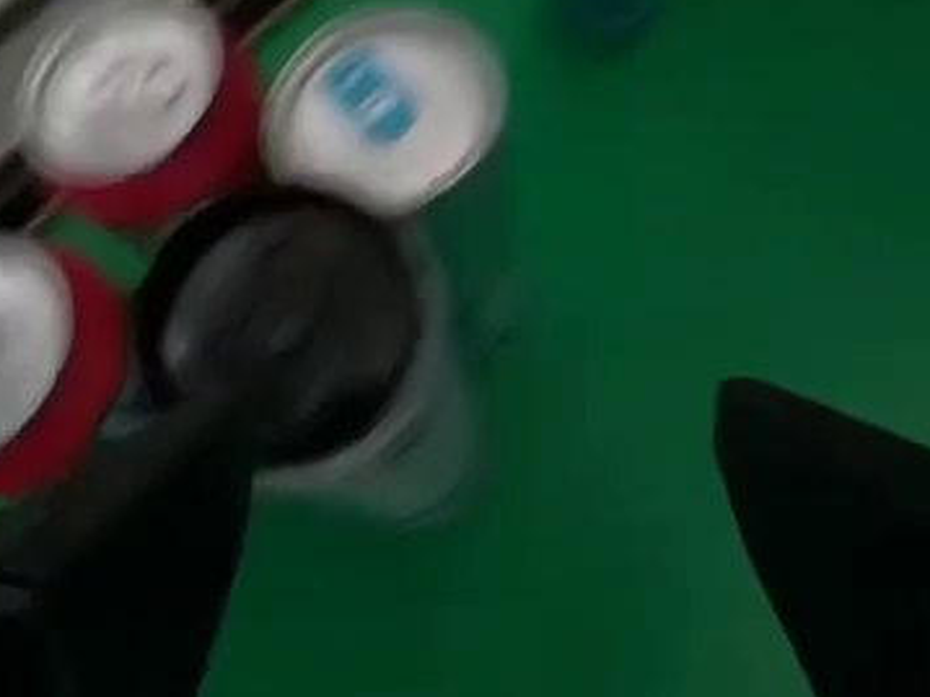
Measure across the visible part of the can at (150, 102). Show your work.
Physical size ≈ 6.3 cm
Edge pixels: (31, 167), (246, 52)
Size in pixels = √((246 - 31)² + (167 - 52)²) = 244 px
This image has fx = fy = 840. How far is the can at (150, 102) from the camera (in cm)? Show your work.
Depth = focal length · physical size / size in pixels = 840 · 6.3 / 244 = 21.7 cm
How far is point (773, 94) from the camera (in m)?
0.320
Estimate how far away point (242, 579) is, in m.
0.292
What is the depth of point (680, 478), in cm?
28.0
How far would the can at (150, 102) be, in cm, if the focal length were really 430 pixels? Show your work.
Depth = focal length · physical size / size in pixels = 430 · 6.3 / 244 = 11.1 cm
